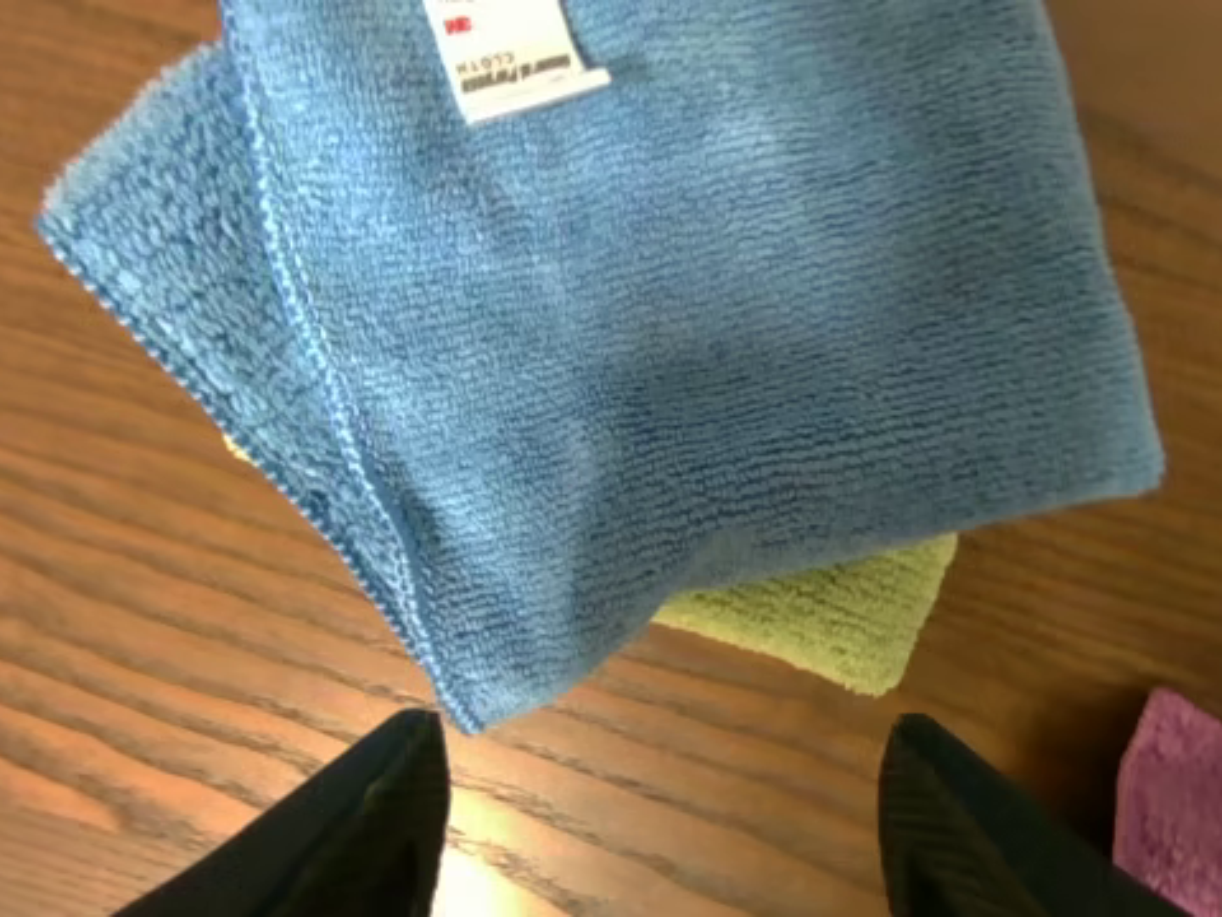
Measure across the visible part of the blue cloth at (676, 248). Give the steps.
Physical size ≈ 14.7 cm
Endpoints: (215, 415), (1070, 107)
Size in pixels = √((1070 − 215)² + (415 − 107)²) = 909 px
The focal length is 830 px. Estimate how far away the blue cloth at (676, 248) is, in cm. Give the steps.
Depth = focal length × physical size ÷ size in pixels = 830 × 14.7 ÷ 909 = 13.4 cm
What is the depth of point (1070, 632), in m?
0.196
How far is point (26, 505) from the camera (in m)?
0.202
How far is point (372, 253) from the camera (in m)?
0.126
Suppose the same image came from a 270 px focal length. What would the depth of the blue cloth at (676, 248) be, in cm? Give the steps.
Depth = focal length × physical size ÷ size in pixels = 270 × 14.7 ÷ 909 = 4.4 cm
